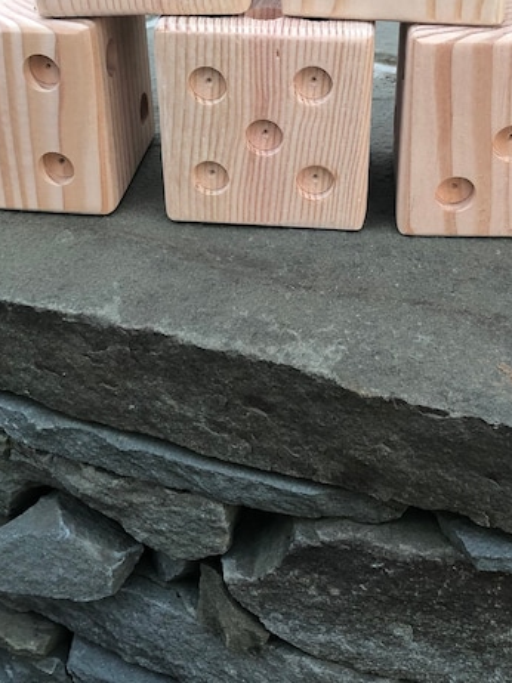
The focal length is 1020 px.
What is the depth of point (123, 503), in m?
0.457
